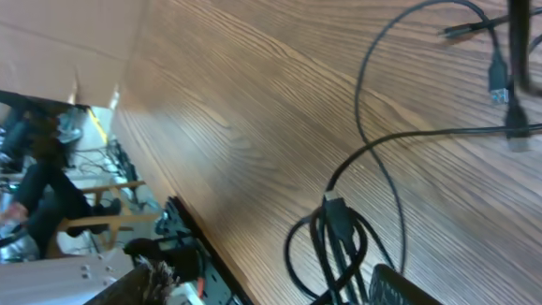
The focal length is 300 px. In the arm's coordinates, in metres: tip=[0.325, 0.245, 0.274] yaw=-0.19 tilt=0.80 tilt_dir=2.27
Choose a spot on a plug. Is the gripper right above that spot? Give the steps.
Plug: at (497, 69)
Where the gripper would land: (441, 209)
Error right in the picture ~ 0.050 m
Error up in the picture ~ 0.136 m
Picture right, in the arm's axes = (cos(yaw), sin(yaw)) = (cos(-0.19), sin(-0.19)) = (0.982, -0.189)
Picture up, in the arm's axes = (-sin(yaw), cos(yaw)) = (0.189, 0.982)
Move = error right * picture right + error up * picture up = 0.050 * (0.982, -0.189) + 0.136 * (0.189, 0.982) = (0.075, 0.124) m
Target = tip + move = (0.325, 0.245) + (0.075, 0.124) = (0.400, 0.369) m
Length of the move = sqrt(0.075**2 + 0.124**2) = 0.145 m
Lined up (within 0.02 m)? 0.145 >= 0.02, so no
